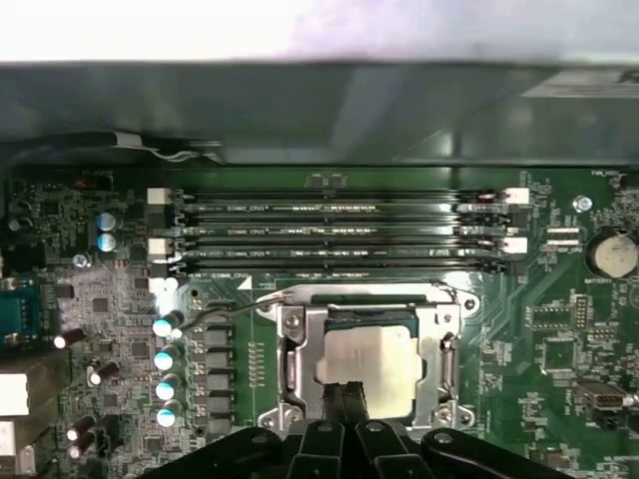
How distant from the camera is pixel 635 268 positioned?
0.186 metres

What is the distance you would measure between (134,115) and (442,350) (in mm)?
154

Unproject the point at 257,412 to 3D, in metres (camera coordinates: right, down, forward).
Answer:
(-0.029, 0.079, 0.186)

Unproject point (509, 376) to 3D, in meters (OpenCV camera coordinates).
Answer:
(0.092, 0.063, 0.188)

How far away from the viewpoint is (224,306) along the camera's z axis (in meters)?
0.180

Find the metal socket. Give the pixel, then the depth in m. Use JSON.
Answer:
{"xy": [291, 351], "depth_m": 0.180}

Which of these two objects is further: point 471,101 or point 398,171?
point 398,171

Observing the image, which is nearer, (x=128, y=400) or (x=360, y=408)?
(x=360, y=408)

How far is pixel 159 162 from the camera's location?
16.7cm

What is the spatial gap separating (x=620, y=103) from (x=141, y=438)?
0.217 m

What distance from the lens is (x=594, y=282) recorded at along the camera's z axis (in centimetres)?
18.6

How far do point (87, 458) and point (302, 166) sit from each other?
169mm

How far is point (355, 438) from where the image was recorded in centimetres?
11.0

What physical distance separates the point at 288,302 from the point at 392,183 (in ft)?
0.234

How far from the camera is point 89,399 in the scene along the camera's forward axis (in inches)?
7.21

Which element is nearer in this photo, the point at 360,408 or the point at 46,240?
the point at 360,408

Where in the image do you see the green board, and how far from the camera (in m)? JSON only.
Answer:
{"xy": [530, 300], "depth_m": 0.186}

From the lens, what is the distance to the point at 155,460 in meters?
0.188

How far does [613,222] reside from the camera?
184mm
